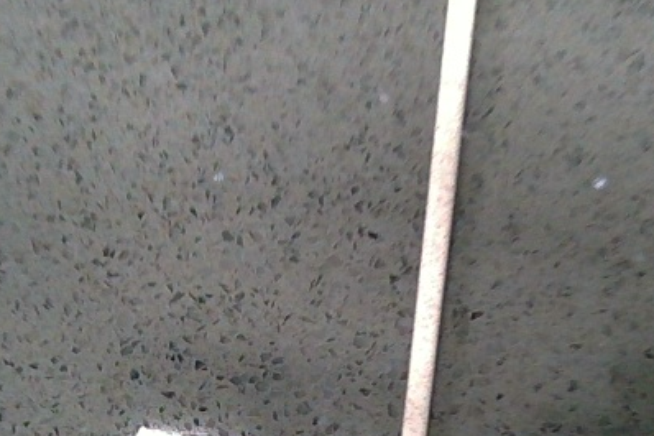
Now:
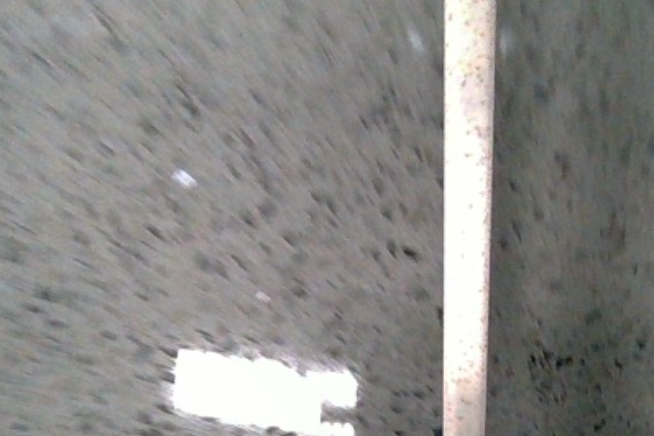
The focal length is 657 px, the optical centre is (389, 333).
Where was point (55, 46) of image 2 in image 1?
[137, 84]
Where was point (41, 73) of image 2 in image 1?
[126, 101]
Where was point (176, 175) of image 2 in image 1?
[213, 174]
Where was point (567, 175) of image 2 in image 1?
[480, 189]
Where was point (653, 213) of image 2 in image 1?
[536, 216]
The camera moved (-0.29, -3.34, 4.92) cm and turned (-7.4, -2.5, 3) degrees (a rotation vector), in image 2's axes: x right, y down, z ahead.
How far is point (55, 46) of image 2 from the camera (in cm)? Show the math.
Match in image 1: (137, 84)
Lens distortion: small
Corrected for the turn = (137, 84) rotated by (7.4, 2.5, -3) degrees = (140, 0)
Disparity in x = 140 - 55 = 85 px
Pixels from centre = 140 - 389 = -249 px
Depth = (focal length · move right - pixels from centre · move ahead) / disparity = (657 · (-0.29) - (-249) · 4.92) / 85 = (-190.53 - (-1225.08)) / 85 = 1034.55 / 85 = 12.2 cm
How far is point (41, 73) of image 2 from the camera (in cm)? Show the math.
Match in image 1: (126, 101)
Lens distortion: small
Corrected for the turn = (126, 101) rotated by (7.4, 2.5, -3) degrees = (131, 20)
Disparity in x = 131 - 41 = 90 px
Pixels from centre = 131 - 389 = -258 px
Depth = (focal length · move right - pixels from centre · move ahead) / disparity = (657 · (-0.29) - (-258) · 4.92) / 90 = (-190.53 - (-1269.36)) / 90 = 1078.83 / 90 = 12.0 cm
